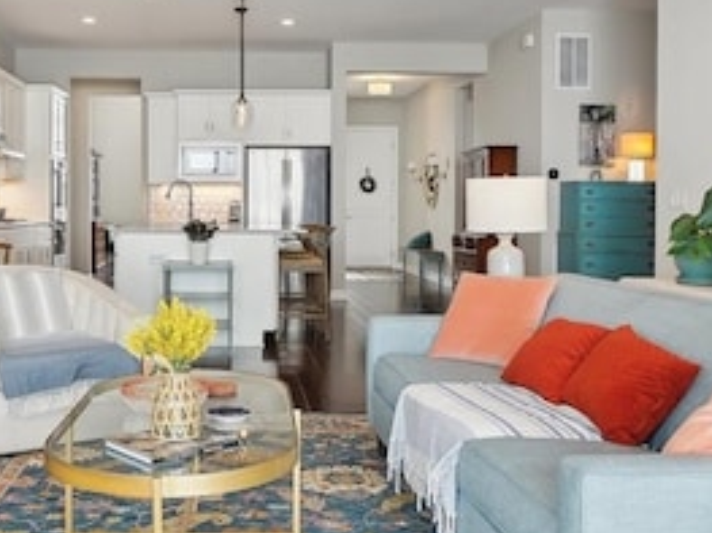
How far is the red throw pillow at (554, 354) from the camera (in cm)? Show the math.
Edges: (501, 377), (608, 328)
Actual size ≈ 41.3 cm
Apparent size = √((608 − 501)² + (377 − 328)²) = 118 px
Focal length ≈ 840 px
Depth = focal length × actual size / apparent size = 840 × 41.3 / 118 = 294.0 cm
